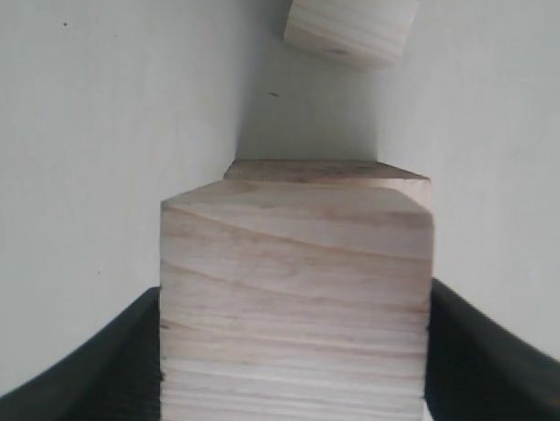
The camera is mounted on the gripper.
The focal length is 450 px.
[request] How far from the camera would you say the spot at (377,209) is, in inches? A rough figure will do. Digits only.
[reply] 4
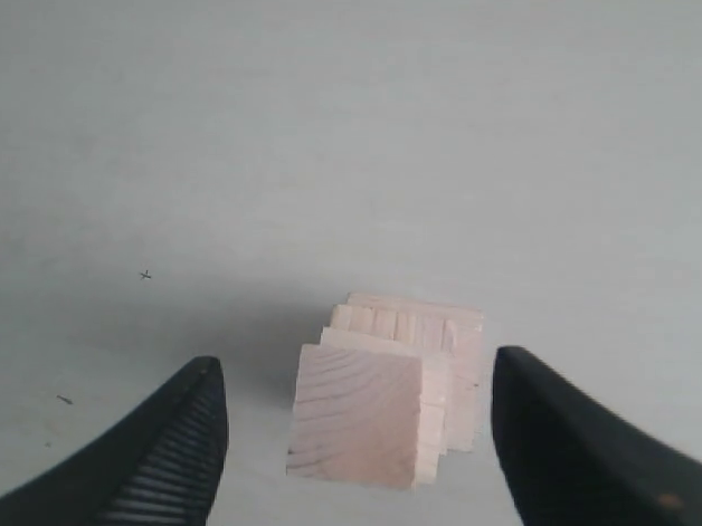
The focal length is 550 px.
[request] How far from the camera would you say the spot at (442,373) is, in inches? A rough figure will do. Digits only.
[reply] 8
